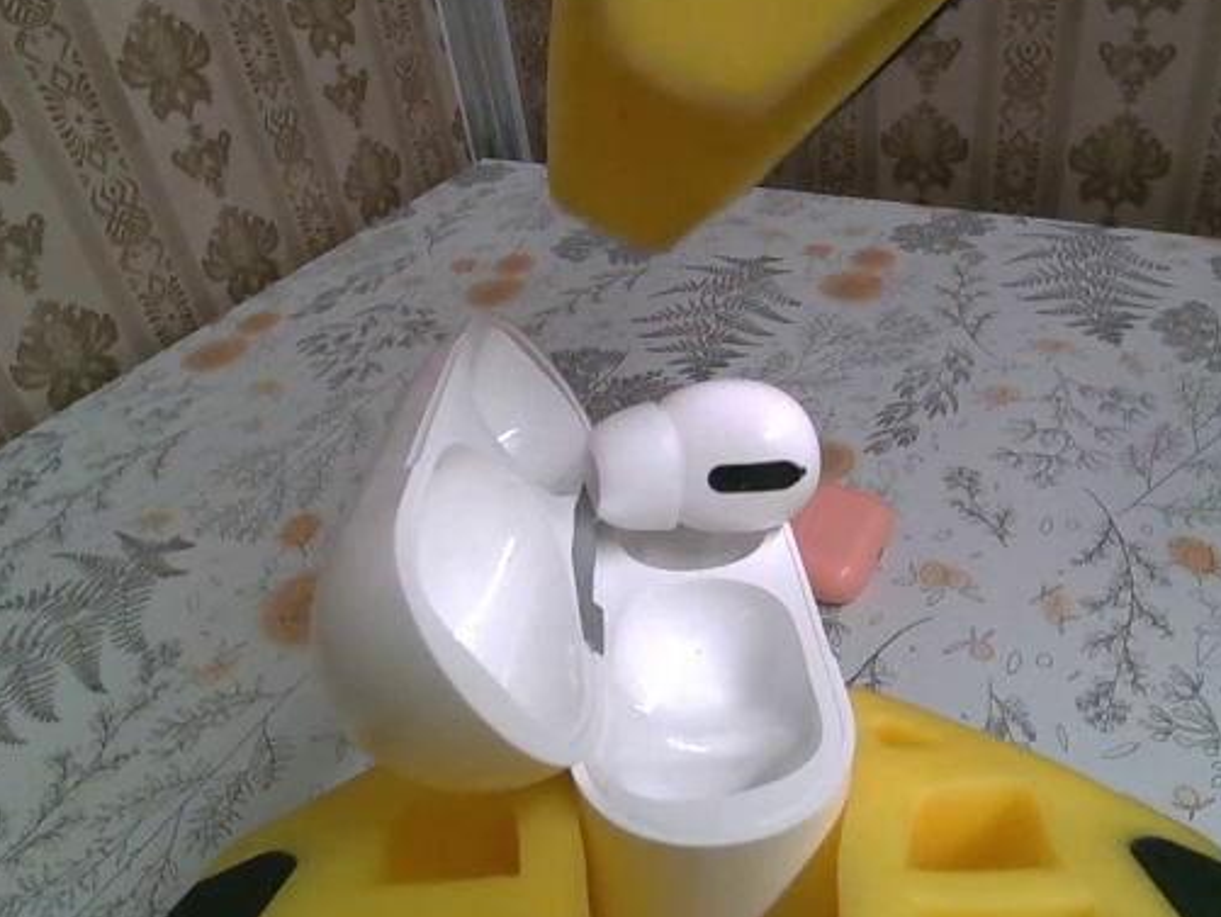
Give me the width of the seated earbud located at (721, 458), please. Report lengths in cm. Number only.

1.4

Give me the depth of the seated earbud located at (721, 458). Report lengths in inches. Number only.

3.6

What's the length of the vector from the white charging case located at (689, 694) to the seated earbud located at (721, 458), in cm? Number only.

2.2

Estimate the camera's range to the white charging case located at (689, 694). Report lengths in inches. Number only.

3.2

